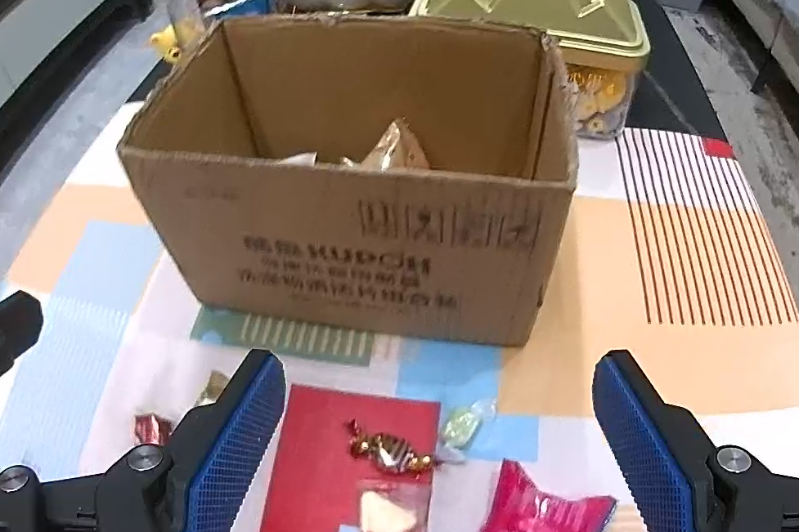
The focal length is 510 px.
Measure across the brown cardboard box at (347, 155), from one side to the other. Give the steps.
Physical size ≈ 20.0 cm
Edge pixels: (333, 324), (360, 18)
Size in the image = sqrt((360 - 333)^2 + (324 - 18)^2) = 307 px
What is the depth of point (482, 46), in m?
0.314
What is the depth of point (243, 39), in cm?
32.2
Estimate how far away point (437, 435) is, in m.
0.285
